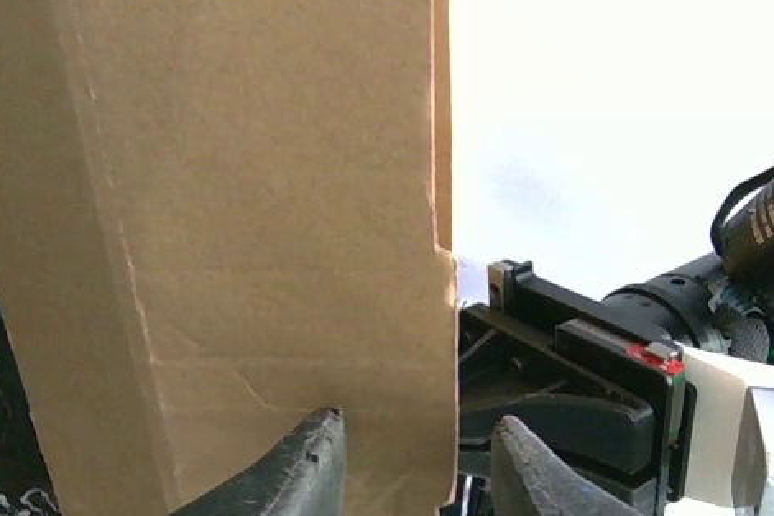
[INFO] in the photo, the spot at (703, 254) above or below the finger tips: above
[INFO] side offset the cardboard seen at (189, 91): left: 3.7 centimeters
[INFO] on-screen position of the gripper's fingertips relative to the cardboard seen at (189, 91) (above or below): below
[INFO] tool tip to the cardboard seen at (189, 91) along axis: 2.5 centimeters
